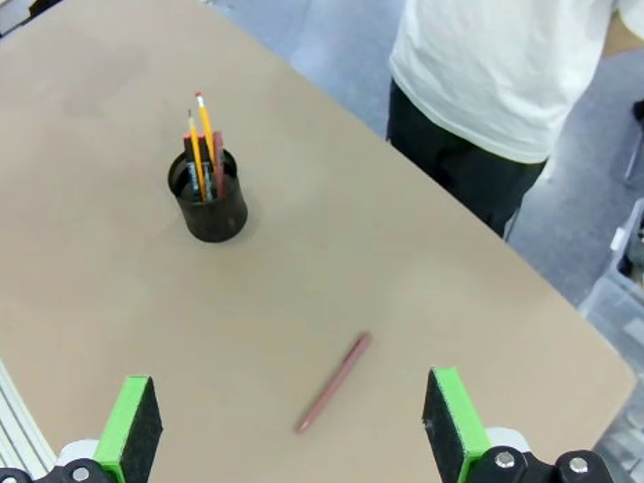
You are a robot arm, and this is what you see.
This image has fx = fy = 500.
Straight-line distance, the pen holder at pixel <211, 205> to the surface at <633, 277>: one hundred fifty-two centimetres.
The distance between the lens and the surface at <137, 151> is seventy centimetres.
The image puts the surface at <320, 252> at a depth of sixty-two centimetres.
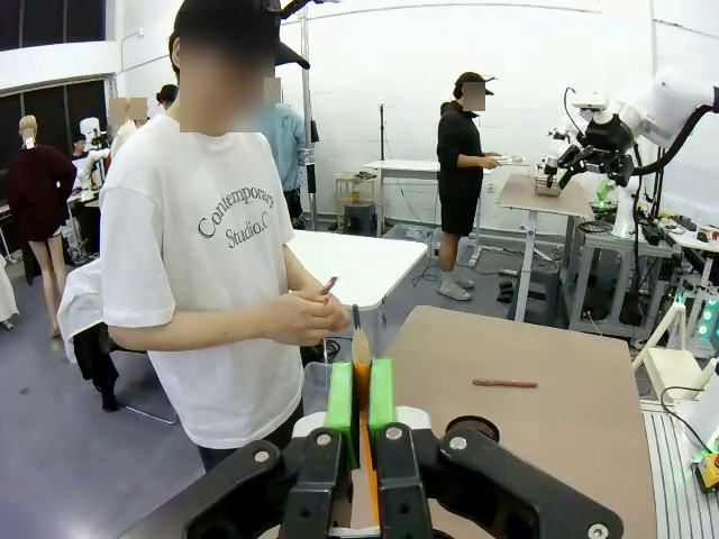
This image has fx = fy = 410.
Straight-line distance, the dark red pen at pixel <503, 383> to the surface at <544, 37>: three hundred eighty-five centimetres.
The distance between the lens and the surface at <35, 221> is two hundred twenty-three centimetres.
The image puts the dark red pen at pixel <503, 383> at a depth of eighty-one centimetres.
